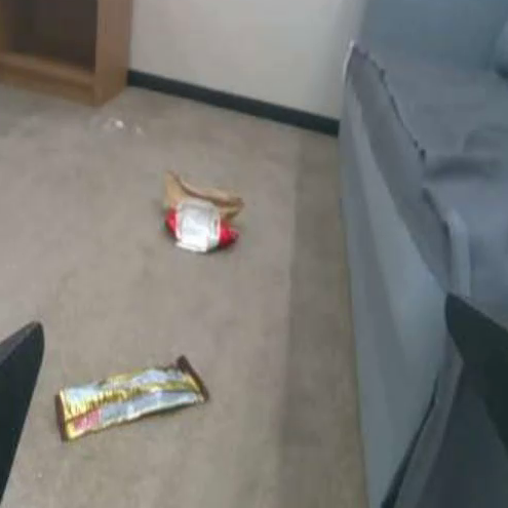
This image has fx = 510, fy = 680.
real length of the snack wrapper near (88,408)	8 in
